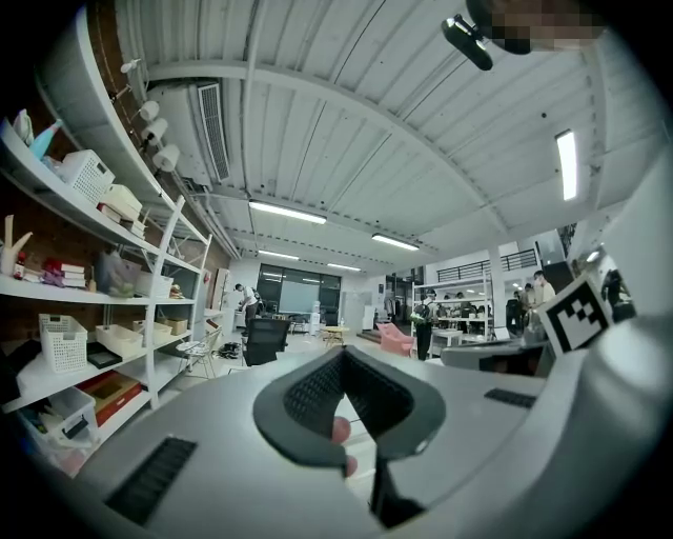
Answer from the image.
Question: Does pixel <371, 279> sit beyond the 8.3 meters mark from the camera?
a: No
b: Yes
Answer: a

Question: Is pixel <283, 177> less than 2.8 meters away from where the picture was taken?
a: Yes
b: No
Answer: a

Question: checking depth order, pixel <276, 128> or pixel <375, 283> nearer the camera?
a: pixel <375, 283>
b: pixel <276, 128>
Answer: b

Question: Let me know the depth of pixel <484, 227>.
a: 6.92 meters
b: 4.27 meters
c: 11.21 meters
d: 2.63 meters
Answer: d

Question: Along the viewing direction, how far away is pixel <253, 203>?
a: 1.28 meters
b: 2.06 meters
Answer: b

